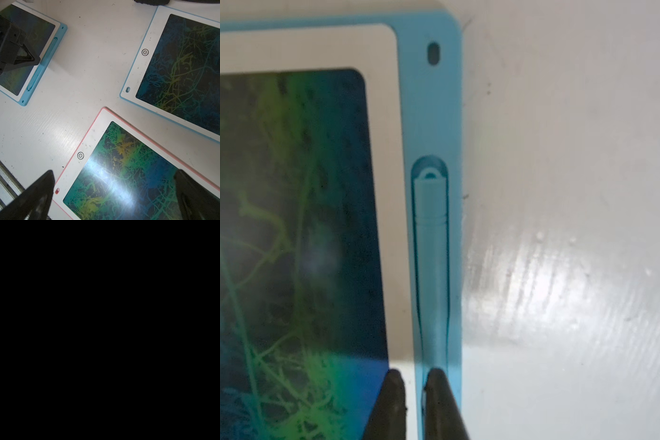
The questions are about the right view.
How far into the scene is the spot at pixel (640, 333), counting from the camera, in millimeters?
I'd estimate 113 millimeters.
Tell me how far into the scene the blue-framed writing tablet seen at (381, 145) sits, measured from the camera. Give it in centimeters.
The camera is 8.2 centimeters from the blue-framed writing tablet seen at (381, 145).
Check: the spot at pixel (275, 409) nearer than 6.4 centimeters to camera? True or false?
false
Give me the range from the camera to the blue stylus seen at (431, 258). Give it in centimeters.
The camera is 9.4 centimeters from the blue stylus seen at (431, 258).
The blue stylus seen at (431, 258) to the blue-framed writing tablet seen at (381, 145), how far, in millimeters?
Straight line: 34 millimeters.
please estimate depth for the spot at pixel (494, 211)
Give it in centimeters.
9.6 centimeters, roughly.
